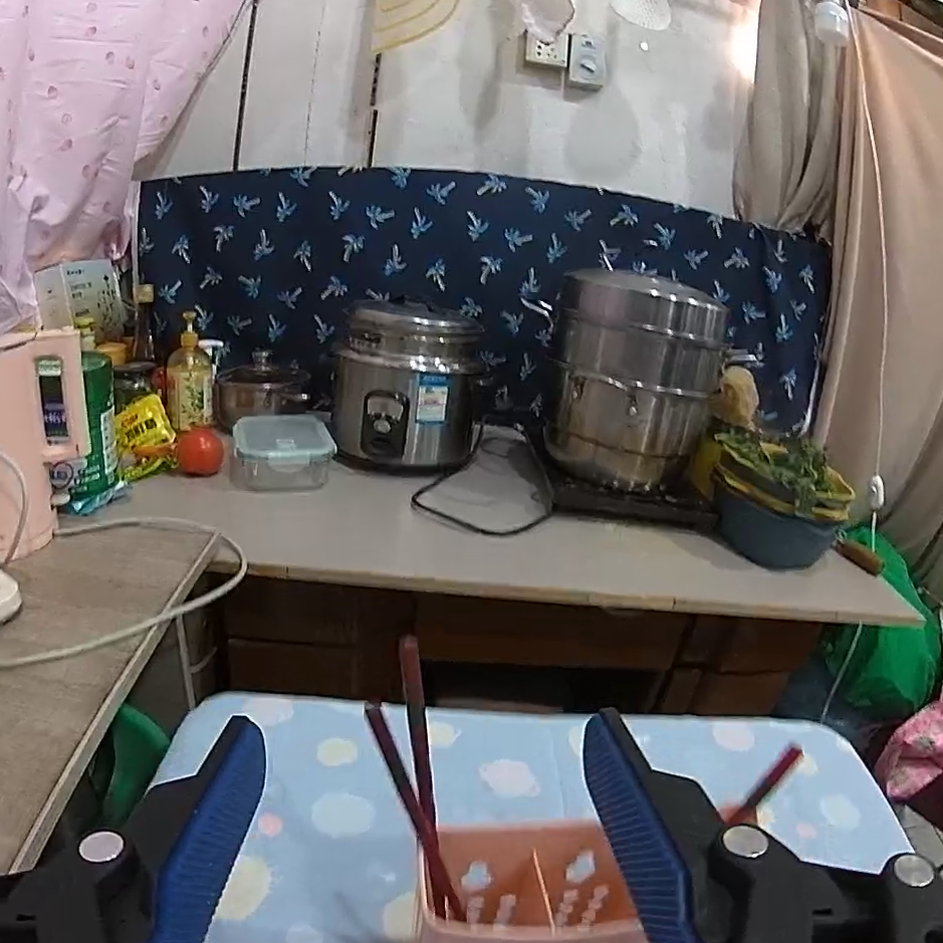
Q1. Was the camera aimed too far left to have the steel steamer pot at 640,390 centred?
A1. yes

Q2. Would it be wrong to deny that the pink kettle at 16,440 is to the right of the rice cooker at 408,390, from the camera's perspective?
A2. no

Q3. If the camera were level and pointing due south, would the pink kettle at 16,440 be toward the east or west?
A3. east

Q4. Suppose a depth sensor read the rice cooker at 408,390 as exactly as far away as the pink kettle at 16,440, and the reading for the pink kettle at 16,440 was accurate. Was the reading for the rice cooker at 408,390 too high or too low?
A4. too low

